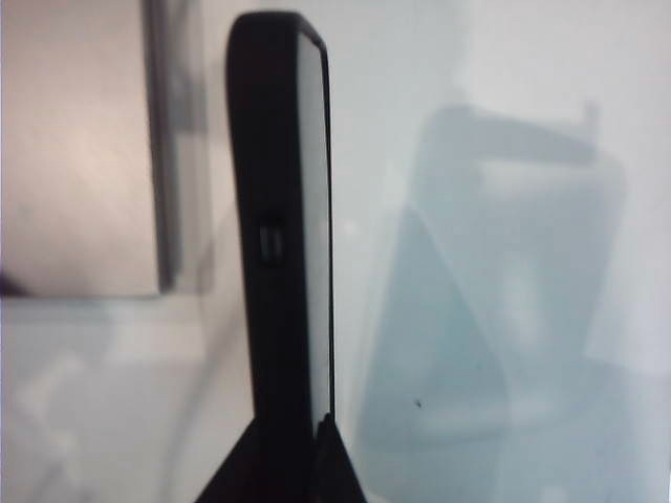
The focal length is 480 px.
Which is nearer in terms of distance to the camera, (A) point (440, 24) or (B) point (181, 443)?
(A) point (440, 24)

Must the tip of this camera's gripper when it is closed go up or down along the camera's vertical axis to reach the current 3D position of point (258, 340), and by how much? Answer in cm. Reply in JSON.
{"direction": "up", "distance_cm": 2.4}

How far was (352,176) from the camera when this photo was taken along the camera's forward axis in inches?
7.68

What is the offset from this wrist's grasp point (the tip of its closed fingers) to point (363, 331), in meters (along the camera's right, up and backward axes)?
(0.018, 0.003, -0.104)

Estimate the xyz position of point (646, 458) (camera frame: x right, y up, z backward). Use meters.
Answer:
(0.120, -0.082, -0.188)

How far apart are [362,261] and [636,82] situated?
0.12 metres

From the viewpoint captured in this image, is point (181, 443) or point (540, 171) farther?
point (181, 443)

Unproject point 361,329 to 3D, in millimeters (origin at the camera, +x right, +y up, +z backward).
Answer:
(8, -33, -200)

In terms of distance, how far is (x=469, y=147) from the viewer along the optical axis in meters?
0.19

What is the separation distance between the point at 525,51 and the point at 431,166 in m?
0.06

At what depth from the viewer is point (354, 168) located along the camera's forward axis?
7.66 inches

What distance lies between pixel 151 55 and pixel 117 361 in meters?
0.13

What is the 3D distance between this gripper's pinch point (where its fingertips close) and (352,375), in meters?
0.11

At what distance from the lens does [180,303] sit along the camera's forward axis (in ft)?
0.69

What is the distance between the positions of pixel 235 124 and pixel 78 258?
0.533 ft

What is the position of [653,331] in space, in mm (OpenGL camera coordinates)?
(120, -31, -184)

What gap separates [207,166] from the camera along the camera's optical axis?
0.663ft

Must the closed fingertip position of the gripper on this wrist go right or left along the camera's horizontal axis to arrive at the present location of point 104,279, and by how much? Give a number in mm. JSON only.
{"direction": "left", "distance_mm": 86}

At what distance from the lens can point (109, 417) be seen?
220 millimetres

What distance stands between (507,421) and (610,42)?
0.497ft

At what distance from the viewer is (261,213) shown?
2.54 inches

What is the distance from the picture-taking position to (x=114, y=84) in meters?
0.18

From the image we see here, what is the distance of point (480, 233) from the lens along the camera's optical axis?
19.0 cm

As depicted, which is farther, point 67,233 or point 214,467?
point 214,467

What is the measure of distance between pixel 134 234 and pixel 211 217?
0.03 m
